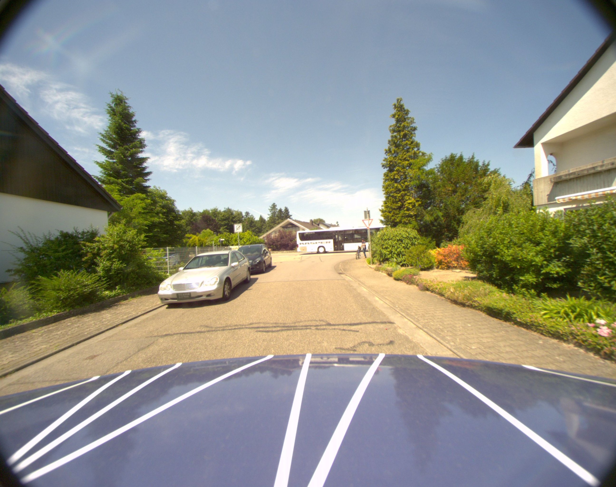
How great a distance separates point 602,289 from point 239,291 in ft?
28.0

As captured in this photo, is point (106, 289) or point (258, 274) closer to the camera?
point (106, 289)

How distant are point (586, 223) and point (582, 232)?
0.17 metres

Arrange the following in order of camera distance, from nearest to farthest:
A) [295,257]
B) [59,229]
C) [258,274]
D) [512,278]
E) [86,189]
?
[512,278]
[59,229]
[86,189]
[258,274]
[295,257]

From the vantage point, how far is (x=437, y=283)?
21.1ft

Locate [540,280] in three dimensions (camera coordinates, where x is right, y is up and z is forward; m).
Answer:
(4.70, -0.69, 4.40)

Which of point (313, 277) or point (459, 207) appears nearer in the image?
point (313, 277)

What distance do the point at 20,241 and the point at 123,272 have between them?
9.76 feet

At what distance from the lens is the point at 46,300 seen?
4.96 m

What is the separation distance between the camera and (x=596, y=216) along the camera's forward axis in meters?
3.61

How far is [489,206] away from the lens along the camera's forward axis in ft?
39.9

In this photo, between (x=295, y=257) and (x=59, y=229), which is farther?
(x=295, y=257)

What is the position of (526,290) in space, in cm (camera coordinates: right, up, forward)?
(424, -87, 422)

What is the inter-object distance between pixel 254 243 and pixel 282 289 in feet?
119

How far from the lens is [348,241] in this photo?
2920 cm

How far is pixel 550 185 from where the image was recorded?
9.28m

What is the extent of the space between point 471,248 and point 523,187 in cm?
956

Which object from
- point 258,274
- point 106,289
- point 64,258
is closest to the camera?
point 64,258

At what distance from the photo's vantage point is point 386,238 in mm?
10588

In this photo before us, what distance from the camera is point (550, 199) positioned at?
9.55m

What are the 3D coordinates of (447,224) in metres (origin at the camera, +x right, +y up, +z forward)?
(9.50, 1.48, 14.82)

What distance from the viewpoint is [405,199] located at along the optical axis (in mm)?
16254

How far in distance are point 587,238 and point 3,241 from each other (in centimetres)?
1361
